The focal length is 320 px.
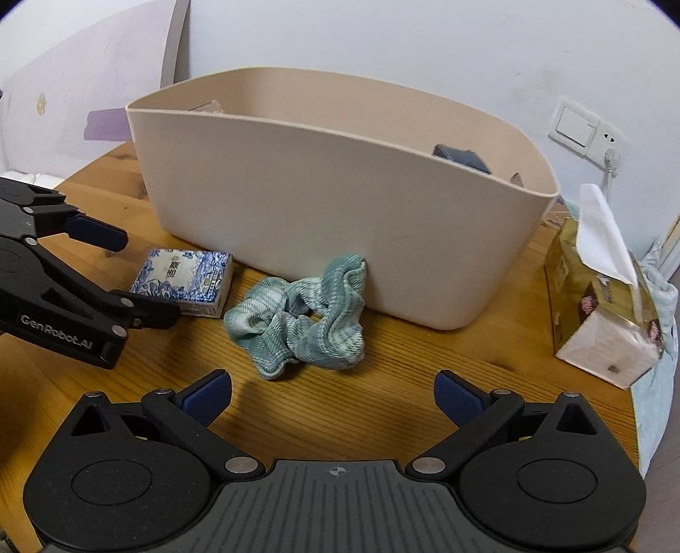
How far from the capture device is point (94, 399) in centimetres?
7.1

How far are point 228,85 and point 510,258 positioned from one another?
30.9cm

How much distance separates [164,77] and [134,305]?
66.6 centimetres

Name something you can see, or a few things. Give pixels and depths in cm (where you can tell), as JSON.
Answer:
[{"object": "bin", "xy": [340, 213], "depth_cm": 15.3}, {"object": "table", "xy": [382, 404], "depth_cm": 17.3}, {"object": "gold tissue box", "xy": [603, 306], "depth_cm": 16.3}, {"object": "wall socket", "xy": [588, 129]}, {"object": "scrunchie", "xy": [304, 313]}, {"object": "tissue pack", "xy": [187, 280], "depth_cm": 18.7}]

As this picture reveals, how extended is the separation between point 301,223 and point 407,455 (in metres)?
0.138

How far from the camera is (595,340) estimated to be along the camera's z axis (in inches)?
7.03

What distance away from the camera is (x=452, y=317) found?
0.630 feet

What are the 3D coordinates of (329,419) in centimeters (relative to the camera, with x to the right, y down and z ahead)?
(-0.5, 6.5, 16.3)

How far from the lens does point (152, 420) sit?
0.242 feet

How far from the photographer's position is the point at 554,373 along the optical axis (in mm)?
198

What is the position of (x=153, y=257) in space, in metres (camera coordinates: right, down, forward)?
(-0.132, -0.030, 0.197)

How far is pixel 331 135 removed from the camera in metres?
0.122

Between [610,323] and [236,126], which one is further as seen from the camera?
[610,323]

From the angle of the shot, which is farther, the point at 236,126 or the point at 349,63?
the point at 349,63

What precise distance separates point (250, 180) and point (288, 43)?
54.1 centimetres

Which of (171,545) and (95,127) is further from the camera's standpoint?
(95,127)

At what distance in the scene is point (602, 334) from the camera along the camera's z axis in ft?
0.567

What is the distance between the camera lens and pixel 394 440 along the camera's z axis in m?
0.158
